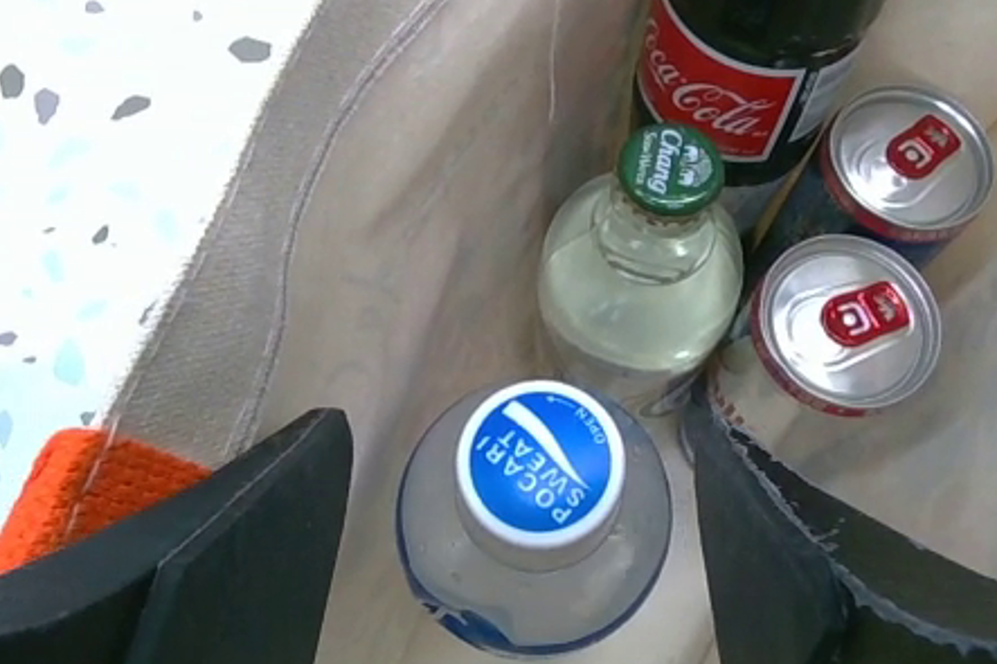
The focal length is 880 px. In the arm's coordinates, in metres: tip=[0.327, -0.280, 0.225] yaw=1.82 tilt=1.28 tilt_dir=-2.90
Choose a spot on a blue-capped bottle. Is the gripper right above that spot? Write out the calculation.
Blue-capped bottle: at (536, 512)
Going straight down, the gripper lands at: (520, 438)
Gap right in the image ≈ 0.003 m
Gap up in the image ≈ -0.012 m
Image right, in the arm's axes = (cos(yaw), sin(yaw)) = (cos(1.82), sin(1.82)) = (-0.247, 0.969)
Image up, in the arm's axes = (-sin(yaw), cos(yaw)) = (-0.969, -0.247)
Move = gap right × image right + gap up × image up = 0.003 × (-0.247, 0.969) + (-0.012) × (-0.969, -0.247) = (0.011, 0.006) m
Target = tip + move = (0.327, -0.280) + (0.011, 0.006) = (0.338, -0.274) m
Length of the move = √(0.011² + 0.006²) = 0.013 m
Lined up (within 0.02 m)? 0.013 < 0.02, so yes
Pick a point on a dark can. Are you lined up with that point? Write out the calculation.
Dark can: at (896, 174)
Going straight down, the gripper lands at: (520, 438)
Gap right in the image ≈ 0.111 m
Gap up in the image ≈ 0.102 m
Image right, in the arm's axes = (cos(yaw), sin(yaw)) = (cos(1.82), sin(1.82)) = (-0.247, 0.969)
Image up, in the arm's axes = (-sin(yaw), cos(yaw)) = (-0.969, -0.247)
Move = gap right × image right + gap up × image up = 0.111 × (-0.247, 0.969) + 0.102 × (-0.969, -0.247) = (-0.126, 0.082) m
Target = tip + move = (0.327, -0.280) + (-0.126, 0.082) = (0.201, -0.198) m
Length of the move = √((-0.126)² + 0.082²) = 0.150 m
Lined up (within 0.02 m)? 0.150 ≥ 0.02, so no
